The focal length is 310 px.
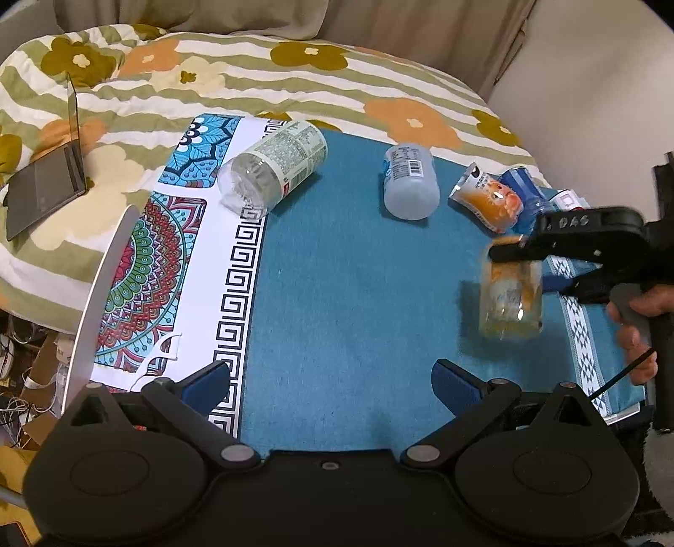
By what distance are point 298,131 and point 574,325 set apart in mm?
435

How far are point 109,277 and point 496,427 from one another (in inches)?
11.07

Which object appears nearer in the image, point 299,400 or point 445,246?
point 299,400

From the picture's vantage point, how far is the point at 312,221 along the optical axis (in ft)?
1.04

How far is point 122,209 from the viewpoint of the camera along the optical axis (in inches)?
19.03

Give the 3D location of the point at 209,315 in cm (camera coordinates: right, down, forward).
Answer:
(-10.3, 2.0, 25.0)

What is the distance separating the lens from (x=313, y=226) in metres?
0.32

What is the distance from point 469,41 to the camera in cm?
103.6

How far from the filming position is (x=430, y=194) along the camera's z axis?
0.31 m

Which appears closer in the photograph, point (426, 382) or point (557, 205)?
point (426, 382)

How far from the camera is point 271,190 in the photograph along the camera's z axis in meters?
0.28

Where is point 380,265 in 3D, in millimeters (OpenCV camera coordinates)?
(49, -26, 312)

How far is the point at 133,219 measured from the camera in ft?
0.81

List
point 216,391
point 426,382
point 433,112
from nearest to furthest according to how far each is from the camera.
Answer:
point 216,391 < point 426,382 < point 433,112

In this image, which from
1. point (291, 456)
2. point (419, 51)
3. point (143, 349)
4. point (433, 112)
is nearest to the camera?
point (291, 456)

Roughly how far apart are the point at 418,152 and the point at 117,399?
348 millimetres

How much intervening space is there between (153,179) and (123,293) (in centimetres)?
42.3

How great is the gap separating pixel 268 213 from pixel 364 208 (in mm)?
106

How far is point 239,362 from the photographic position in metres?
0.24

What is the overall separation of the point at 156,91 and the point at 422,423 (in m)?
0.98

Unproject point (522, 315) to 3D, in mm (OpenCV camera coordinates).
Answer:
(156, 20, 222)

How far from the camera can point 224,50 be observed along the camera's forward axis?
796 millimetres
